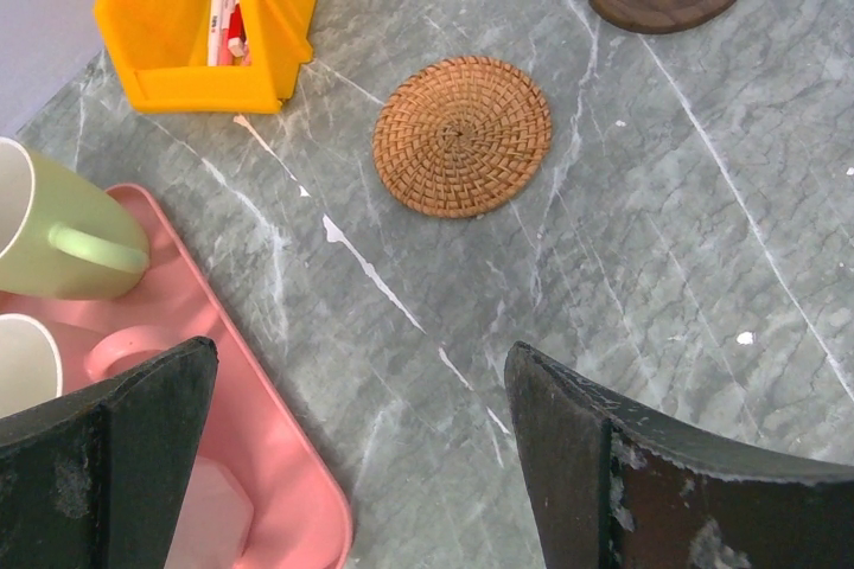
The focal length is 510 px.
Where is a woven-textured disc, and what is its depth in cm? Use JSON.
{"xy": [461, 136], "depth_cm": 30.7}
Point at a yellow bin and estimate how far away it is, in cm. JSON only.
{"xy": [154, 30], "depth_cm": 36.1}
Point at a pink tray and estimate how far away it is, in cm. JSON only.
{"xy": [255, 441], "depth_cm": 30.1}
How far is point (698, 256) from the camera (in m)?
0.26
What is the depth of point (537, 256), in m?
0.28
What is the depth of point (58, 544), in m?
0.08
